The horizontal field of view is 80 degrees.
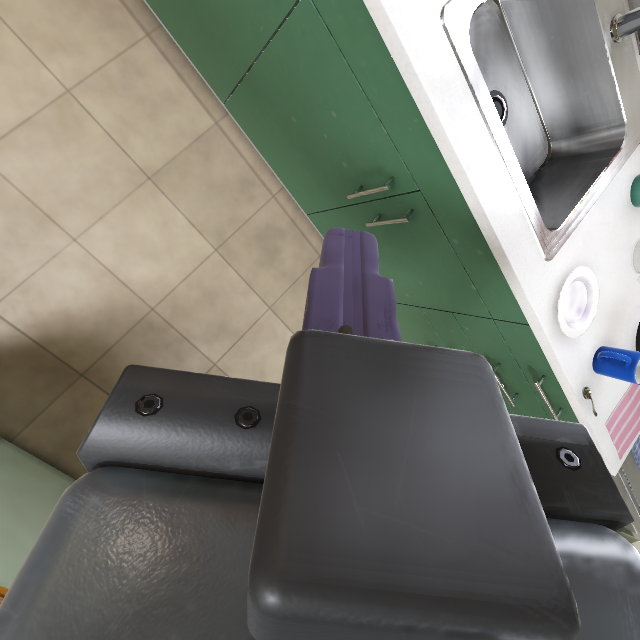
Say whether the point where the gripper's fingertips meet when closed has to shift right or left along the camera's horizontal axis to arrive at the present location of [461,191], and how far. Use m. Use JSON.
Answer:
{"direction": "right", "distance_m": 0.258}

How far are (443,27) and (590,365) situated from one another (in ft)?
2.83

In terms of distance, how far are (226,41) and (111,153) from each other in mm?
519

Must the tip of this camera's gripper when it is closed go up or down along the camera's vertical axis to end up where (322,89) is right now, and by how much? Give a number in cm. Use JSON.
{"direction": "up", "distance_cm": 48.0}

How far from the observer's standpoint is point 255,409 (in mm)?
70

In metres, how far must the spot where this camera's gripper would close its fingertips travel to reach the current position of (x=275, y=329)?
1.40

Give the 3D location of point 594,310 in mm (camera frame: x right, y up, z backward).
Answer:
(674, 23, -928)

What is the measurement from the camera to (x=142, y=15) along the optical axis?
46.01 inches

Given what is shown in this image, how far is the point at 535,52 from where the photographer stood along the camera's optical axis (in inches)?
35.62

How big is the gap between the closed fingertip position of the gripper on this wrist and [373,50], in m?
0.69

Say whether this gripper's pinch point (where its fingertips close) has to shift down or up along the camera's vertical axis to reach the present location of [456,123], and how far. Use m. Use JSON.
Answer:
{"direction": "up", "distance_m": 0.313}

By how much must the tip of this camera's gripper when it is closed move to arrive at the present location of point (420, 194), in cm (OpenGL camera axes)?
(21.9, 26.2, -70.8)

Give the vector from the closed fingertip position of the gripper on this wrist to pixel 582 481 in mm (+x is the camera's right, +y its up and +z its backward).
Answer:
(37, -55, 87)

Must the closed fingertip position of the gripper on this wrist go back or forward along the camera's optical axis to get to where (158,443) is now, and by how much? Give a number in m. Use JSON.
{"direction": "back", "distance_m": 0.093}

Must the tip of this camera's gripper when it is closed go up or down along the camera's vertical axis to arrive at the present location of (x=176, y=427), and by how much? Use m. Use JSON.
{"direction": "down", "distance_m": 0.044}

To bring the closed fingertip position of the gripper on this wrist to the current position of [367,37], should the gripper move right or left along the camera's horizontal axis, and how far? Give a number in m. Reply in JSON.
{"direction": "right", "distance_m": 0.072}

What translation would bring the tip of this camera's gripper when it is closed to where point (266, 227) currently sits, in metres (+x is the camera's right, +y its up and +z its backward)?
(-0.217, 0.331, -1.299)

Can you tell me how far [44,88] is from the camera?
3.557 feet

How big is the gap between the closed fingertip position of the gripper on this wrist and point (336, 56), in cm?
75.5

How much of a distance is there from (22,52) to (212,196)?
614 millimetres
